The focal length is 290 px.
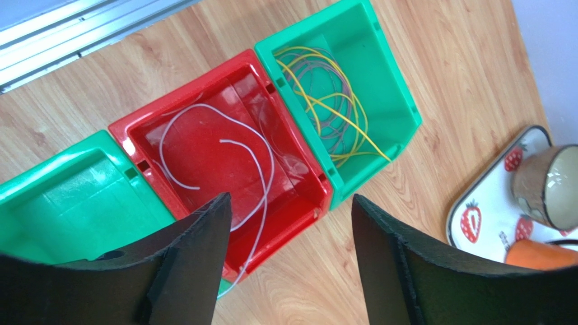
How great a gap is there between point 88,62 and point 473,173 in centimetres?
50.6

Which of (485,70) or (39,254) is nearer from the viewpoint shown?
(39,254)

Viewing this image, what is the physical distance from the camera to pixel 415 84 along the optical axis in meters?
0.392

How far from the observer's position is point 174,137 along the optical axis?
283 millimetres

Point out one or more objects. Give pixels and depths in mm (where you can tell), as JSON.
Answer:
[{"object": "white wire", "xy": [272, 169]}, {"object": "red plastic bin", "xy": [204, 162], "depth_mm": 296}, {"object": "green plastic bin", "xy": [370, 75], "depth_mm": 309}]

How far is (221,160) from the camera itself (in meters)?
0.302

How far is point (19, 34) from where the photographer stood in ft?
0.864

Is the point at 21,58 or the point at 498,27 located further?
the point at 498,27

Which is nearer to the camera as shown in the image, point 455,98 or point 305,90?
point 305,90

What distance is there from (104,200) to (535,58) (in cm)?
63.2

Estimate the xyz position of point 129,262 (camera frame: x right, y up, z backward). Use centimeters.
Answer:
(-3.7, -2.2, -6.5)

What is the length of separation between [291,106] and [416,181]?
0.810 feet

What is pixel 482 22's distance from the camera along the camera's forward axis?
0.431 metres

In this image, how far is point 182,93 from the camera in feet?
0.696

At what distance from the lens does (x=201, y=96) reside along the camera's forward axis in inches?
9.95

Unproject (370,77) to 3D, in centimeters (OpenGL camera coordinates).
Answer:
(8.2, 9.3, -31.1)

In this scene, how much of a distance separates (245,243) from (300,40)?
208 mm

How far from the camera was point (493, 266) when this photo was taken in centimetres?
6.4
